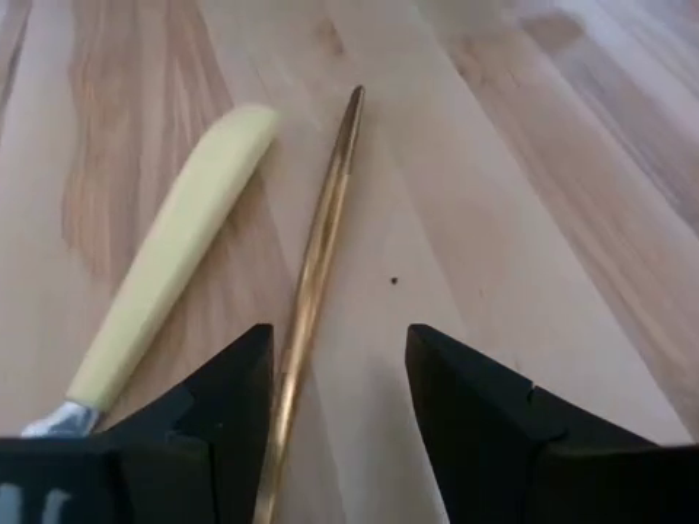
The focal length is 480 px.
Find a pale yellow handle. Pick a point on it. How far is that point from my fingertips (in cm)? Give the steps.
Where the fingertips would meet: pixel (346, 345), depth ≈ 10.9 cm
Pale yellow handle: pixel (229, 150), depth ≈ 14.3 cm
Forward = object depth − fingertip depth = 14.3 − 10.9 = 3.4 cm
Right of the fingertips ≈ -3.2 cm
Down from the fingertips ≈ -5.3 cm
Straight-line distance = √(forward² + right² + down²) = √(3.4² + (-3.2)² + (-5.3)²) = 7.1 cm
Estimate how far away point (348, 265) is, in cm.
13.8
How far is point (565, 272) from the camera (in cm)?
13.9
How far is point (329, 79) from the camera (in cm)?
18.9
